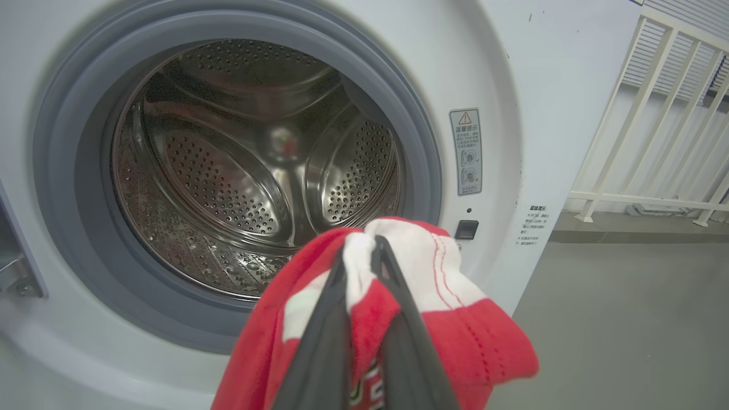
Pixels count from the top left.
The surface at (263, 201) lies at roughly 61.8 cm from the camera.
Going straight from the grey gasket near (68, 171) to the surface at (263, 201) covers 42.4 cm.
The extra depth of the surface at (178, 250) over the grey gasket near (68, 171) is 31.2 cm.
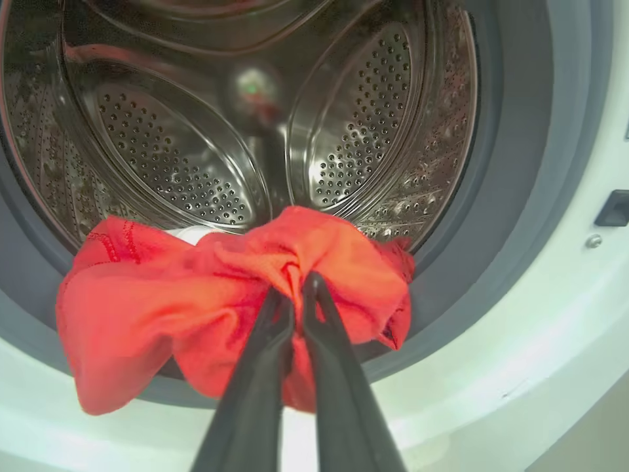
The surface at (311, 324) lies at roughly 7.8 cm from the camera.
Going straight from the grey gasket near (508, 196) to the drum near (173, 157) covers 46.8 cm.
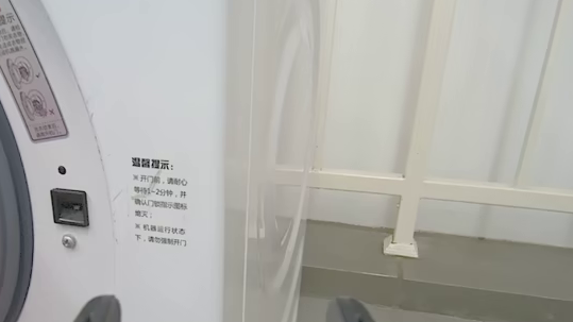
The pale wall near (546, 5) lies at roughly 119.7 cm from the camera.
Going straight from the surface at (179, 34) to the pale wall near (546, 5) covers 112.9 cm.
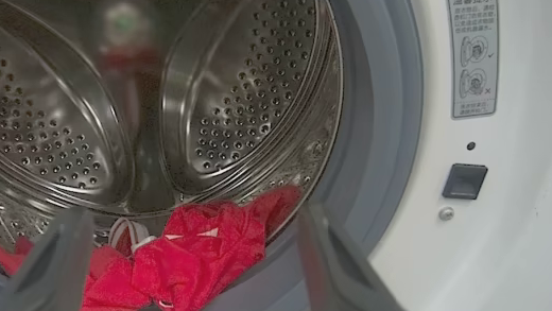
The clothes near (202, 253) lies at roughly 37.8 cm from the camera.
Going straight from the clothes near (202, 253) to the surface at (221, 192) covers 29.8 cm.
